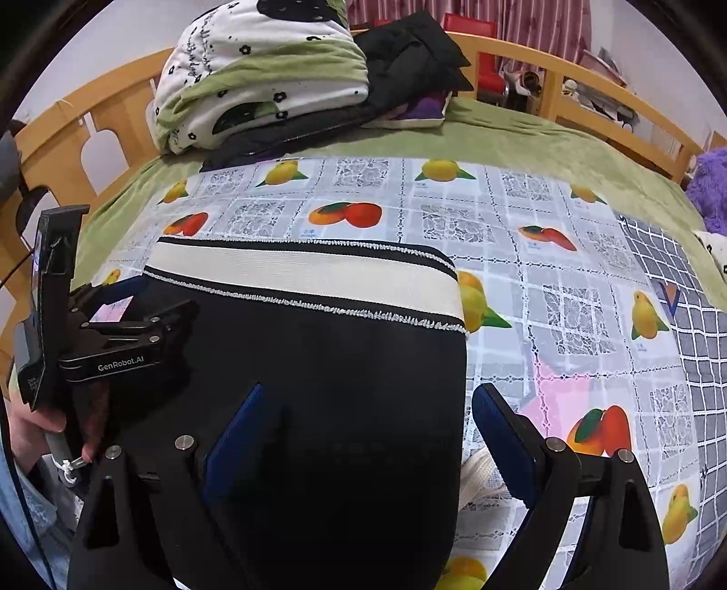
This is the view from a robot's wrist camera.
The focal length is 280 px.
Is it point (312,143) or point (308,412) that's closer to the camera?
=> point (308,412)
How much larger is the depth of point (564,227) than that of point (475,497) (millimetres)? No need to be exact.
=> 150
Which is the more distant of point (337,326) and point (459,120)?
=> point (459,120)
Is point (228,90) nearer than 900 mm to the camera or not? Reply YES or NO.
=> YES
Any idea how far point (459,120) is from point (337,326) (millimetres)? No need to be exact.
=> 653
